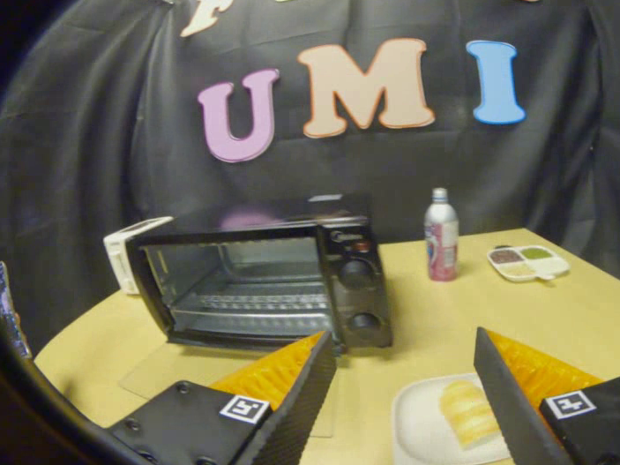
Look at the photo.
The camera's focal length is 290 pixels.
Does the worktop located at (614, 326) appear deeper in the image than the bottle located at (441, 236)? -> no
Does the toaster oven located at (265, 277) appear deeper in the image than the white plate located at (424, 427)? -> yes
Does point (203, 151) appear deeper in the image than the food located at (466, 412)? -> yes
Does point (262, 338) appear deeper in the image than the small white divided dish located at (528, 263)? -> no
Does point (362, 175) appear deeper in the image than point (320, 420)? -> yes
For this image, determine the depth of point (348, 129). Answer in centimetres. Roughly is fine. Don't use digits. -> seventy-four centimetres
